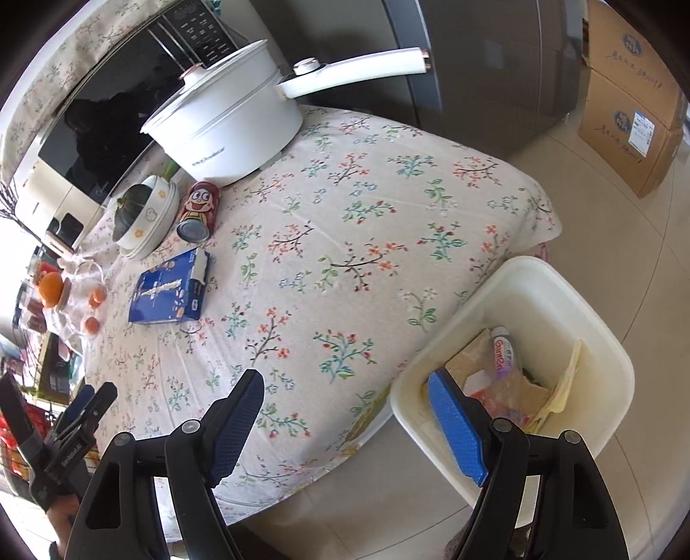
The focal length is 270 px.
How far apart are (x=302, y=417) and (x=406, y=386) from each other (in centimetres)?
10.1

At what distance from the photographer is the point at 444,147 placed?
258 mm

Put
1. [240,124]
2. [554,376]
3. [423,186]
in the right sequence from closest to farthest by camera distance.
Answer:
1. [423,186]
2. [240,124]
3. [554,376]

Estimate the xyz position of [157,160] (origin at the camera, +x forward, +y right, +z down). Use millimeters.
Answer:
(419, -425, -321)

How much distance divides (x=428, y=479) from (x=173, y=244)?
0.620 metres

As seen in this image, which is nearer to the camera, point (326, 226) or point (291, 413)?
point (291, 413)

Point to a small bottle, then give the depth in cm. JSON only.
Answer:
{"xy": [503, 351], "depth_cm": 34.2}

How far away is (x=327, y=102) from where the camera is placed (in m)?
0.632

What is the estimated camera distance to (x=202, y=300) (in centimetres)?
29.1

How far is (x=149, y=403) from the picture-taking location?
0.894 feet

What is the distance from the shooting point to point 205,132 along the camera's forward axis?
0.257m

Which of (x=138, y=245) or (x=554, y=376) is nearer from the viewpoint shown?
(x=554, y=376)

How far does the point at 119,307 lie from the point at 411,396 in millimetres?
545

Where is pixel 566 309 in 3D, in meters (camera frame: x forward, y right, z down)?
(0.219, 0.242, 0.007)

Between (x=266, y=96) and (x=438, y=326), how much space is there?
0.356 metres

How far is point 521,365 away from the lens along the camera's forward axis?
0.377m

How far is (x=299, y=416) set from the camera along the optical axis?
0.668 ft

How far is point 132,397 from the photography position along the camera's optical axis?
0.950ft
